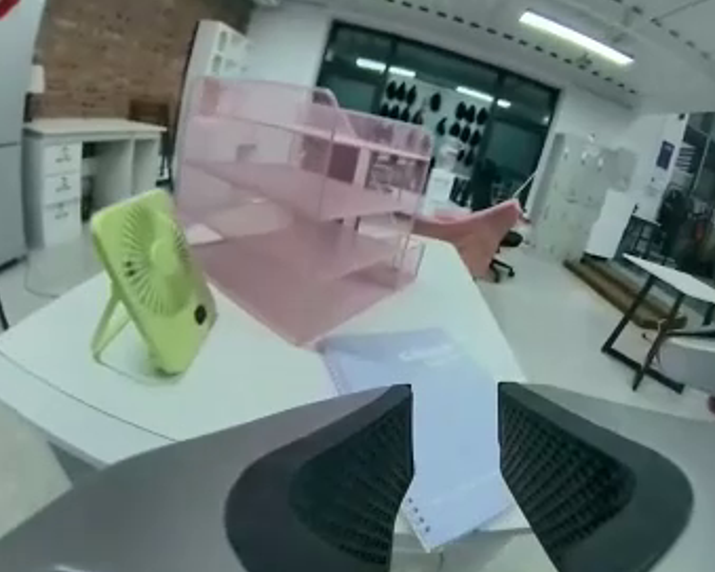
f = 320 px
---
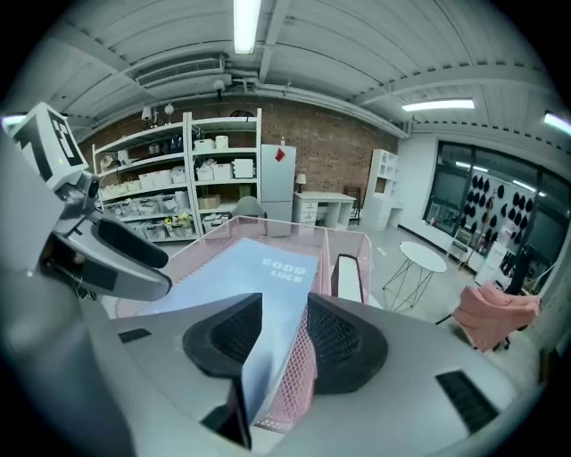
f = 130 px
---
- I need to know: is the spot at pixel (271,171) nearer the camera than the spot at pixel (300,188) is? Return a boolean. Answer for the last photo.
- True
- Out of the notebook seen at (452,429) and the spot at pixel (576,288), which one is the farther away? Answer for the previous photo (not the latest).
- The spot at pixel (576,288).
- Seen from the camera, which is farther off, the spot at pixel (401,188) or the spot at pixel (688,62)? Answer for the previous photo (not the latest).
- The spot at pixel (688,62).
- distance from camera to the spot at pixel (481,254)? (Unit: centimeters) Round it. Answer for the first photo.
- 211 cm.
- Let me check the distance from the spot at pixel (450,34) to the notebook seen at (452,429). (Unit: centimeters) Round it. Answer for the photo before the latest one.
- 480 cm.
